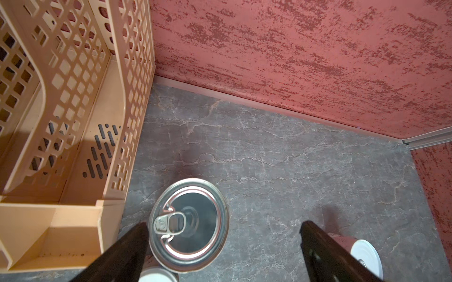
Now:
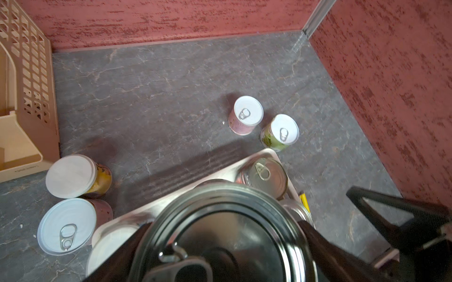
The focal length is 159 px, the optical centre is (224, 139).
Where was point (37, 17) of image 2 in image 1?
[160, 45]
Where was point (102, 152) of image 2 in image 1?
hidden
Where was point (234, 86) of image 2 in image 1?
[332, 197]
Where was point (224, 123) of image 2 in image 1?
hidden
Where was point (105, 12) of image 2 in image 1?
[231, 65]
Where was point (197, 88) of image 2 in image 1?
[292, 185]
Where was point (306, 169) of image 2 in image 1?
out of view
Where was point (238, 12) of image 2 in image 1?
[358, 108]
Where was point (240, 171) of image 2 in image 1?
out of view
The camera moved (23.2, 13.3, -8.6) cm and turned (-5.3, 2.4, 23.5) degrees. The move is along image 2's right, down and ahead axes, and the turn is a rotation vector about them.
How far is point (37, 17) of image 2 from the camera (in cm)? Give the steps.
Same point in image 1: (160, 45)
Lens distortion: small, but non-square pixels can throw off triangulation
Depth by eye ≈ 35.6 cm
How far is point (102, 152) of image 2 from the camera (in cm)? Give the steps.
Same point in image 1: hidden, so can't triangulate
Depth by eye ≈ 34.5 cm
